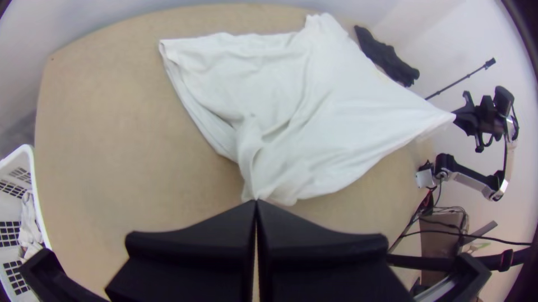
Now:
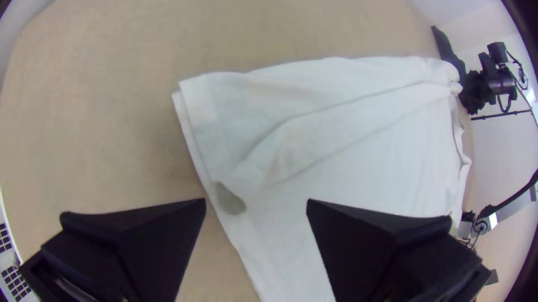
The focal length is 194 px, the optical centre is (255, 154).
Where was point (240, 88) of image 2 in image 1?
[196, 82]
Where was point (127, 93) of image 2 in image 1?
[143, 88]
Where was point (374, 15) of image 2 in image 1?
[282, 32]
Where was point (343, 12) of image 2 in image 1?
[256, 36]
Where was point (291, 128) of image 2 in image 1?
[222, 97]
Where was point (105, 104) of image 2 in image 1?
[131, 93]
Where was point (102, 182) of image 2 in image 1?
[128, 128]
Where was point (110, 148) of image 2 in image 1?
[134, 111]
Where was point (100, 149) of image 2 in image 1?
[128, 112]
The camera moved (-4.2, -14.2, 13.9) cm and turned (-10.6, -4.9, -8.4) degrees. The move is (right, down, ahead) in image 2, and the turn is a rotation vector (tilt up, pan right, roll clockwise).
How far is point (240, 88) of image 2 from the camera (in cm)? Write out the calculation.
Same point in image 1: (196, 82)
Lens distortion: too large to triangulate
Depth by eye ≈ 15.2 cm
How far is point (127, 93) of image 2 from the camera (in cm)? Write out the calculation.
Same point in image 1: (143, 88)
Lens distortion: too large to triangulate
Depth by eye ≈ 12.9 cm
